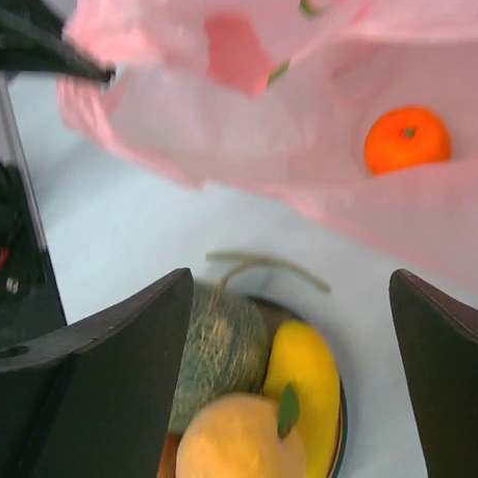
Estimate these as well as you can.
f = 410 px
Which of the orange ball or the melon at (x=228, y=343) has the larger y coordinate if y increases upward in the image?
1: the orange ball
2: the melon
1
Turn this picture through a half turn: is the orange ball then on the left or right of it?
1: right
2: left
2
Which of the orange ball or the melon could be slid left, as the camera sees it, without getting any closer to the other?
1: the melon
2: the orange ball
1
